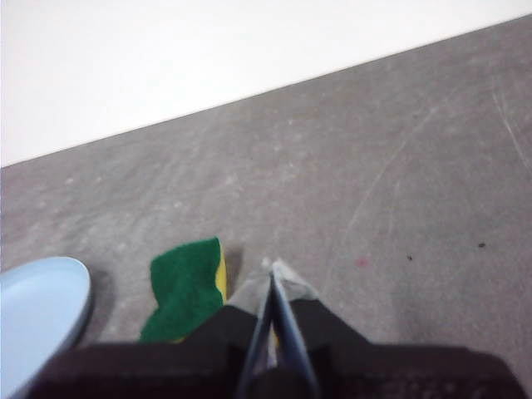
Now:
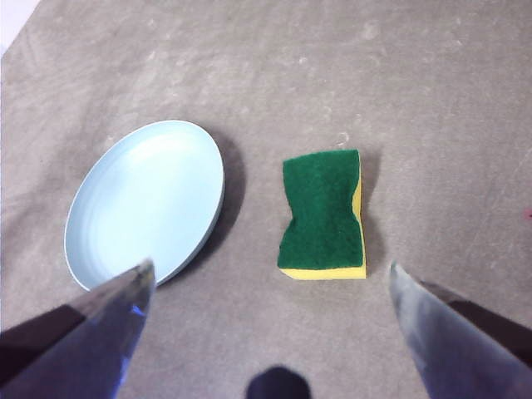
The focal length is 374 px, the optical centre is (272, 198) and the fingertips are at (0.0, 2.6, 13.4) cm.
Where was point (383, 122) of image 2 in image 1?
[243, 229]
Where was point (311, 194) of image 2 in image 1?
[175, 276]
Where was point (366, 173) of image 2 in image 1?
[231, 264]
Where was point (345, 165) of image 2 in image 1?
[207, 249]
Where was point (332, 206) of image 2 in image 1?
[195, 283]
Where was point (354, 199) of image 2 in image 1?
[217, 275]
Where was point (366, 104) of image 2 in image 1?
[230, 221]
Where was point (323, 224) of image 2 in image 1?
[186, 297]
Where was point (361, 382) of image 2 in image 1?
out of view
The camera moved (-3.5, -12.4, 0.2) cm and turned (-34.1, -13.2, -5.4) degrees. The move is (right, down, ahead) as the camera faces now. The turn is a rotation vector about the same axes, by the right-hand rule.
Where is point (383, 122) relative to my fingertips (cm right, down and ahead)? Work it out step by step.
Same point in image 1: (243, 229)
Lens distortion: small
Without the rotation = (243, 229) rotated by (34.1, 13.2, 5.4) degrees = (343, -13)
Disparity in y = -13 - 122 = -135 px
Pixels from centre = -13 - 198 = -211 px
Depth = (focal length * move down - pixels from centre * move ahead) / disparity = (374 * (-12.4) - (-211) * 0.2) / (-135) = (-4637.6 - (-42.2)) / (-135) = -4595.4 / (-135) = 34.0 cm
Right of the camera = (x - centre x) * depth / focal length = (383 - 272) * 34.0 / 374 = 10.1 cm
Down from the camera = (y - centre y) * depth / focal length = (122 - 198) * 34.0 / 374 = -6.9 cm
From the fingertips = (right, down, depth) - fingertips = (10.1, -6.9, 34.0) - (0.0, 2.6, 13.4) = (10.1, -9.5, 20.6) cm
Is that point where the fingertips would close? no
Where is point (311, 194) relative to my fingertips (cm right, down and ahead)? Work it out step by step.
Same point in image 1: (175, 276)
Lens distortion: small
Without the rotation = (175, 276) rotated by (34.1, 13.2, 5.4) degrees = (266, 39)
Disparity in y = 39 - 194 = -155 px
Pixels from centre = 39 - 198 = -159 px
Depth = (focal length * move down - pixels from centre * move ahead) / disparity = (374 * (-12.4) - (-159) * 0.2) / (-155) = (-4637.6 - (-31.8)) / (-155) = -4605.8 / (-155) = 29.7 cm
Right of the camera = (x - centre x) * depth / focal length = (311 - 272) * 29.7 / 374 = 3.1 cm
Down from the camera = (y - centre y) * depth / focal length = (194 - 198) * 29.7 / 374 = -0.3 cm
From the fingertips = (right, down, depth) - fingertips = (3.1, -0.3, 29.7) - (0.0, 2.6, 13.4) = (3.1, -2.9, 16.3) cm
Is that point where the fingertips would close? no
